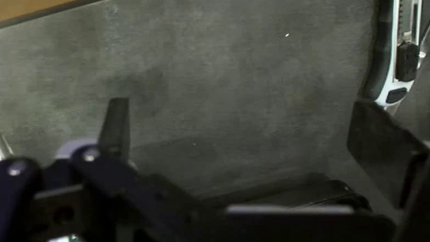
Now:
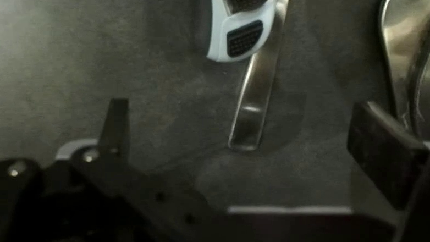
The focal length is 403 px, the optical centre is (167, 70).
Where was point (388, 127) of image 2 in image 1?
on the gripper
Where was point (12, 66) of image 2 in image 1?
[270, 87]
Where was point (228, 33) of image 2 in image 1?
[389, 91]
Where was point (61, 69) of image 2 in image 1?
[293, 94]
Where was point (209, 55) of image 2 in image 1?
[376, 100]
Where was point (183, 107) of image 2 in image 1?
[342, 127]
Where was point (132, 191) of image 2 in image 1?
on the gripper
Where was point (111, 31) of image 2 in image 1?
[325, 78]
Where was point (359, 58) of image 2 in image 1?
out of view
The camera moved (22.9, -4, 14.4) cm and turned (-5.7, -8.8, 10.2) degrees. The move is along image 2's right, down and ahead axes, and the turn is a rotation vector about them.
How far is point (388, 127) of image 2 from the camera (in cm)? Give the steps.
In image 1: it moves with the camera, so can't triangulate
Depth ≈ 13.5 cm
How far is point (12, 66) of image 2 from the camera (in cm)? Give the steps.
In image 1: (270, 87)
Lens distortion: small
With the camera's turn undone = (270, 87) rotated by (5.7, 8.8, -10.2) degrees = (337, 22)
Parallax in x = 337 - 12 = 325 px
Pixels from centre = 337 - 167 = 170 px
Depth = (focal length × move right - pixels from centre × move ahead) / parallax = (403 × 22.9 - 170 × 14.4) / 325 = (9228.7 - 2448) / 325 = 6780.7 / 325 = 20.9 cm
